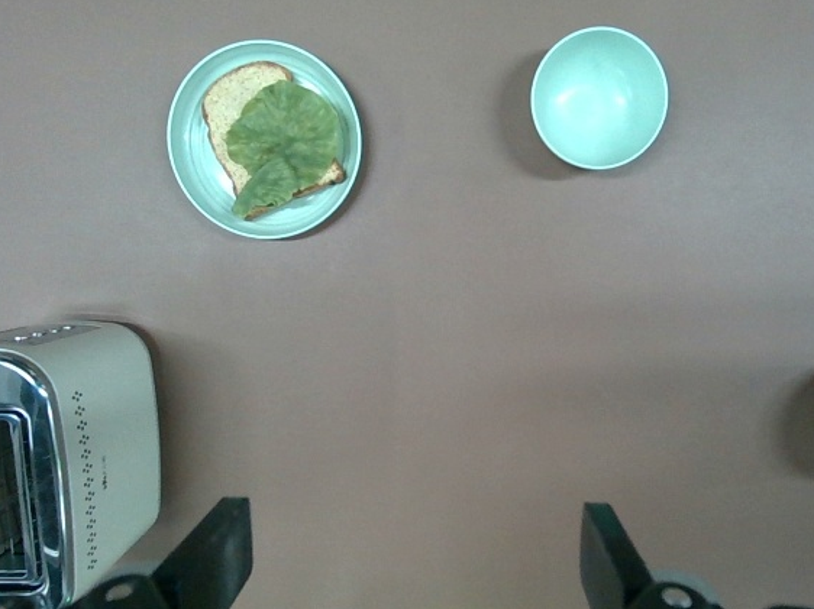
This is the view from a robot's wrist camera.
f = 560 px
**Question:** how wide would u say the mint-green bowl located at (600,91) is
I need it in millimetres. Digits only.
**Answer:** 135

